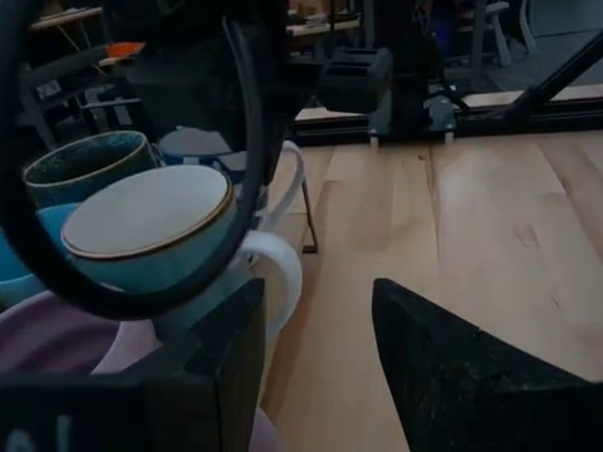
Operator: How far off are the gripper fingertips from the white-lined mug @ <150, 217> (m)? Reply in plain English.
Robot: The separation between the fingertips and the white-lined mug @ <150, 217> measures 0.130 m.
